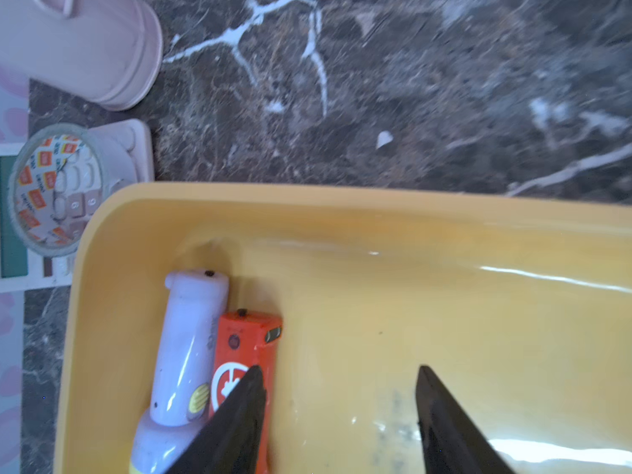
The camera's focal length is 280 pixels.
Is the lilac flashlight at x=188, y=347 less than 2 inches away from the gripper tips or not? Answer in JSON. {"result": false}
Determine whether the yellow storage box at x=424, y=299 is positioned to the right of the gripper in the frame. Answer in JSON. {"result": true}
Is the red flashlight at x=245, y=339 less than 2.4 inches away from the gripper tips or not? Answer in JSON. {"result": false}
Teleop check — nudging the hand 1.9 inches forward, would it still be short of the yellow storage box at x=424, y=299? Answer in JSON. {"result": true}
